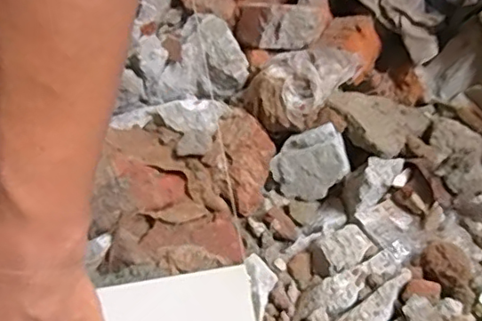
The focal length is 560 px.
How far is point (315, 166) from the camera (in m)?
0.489
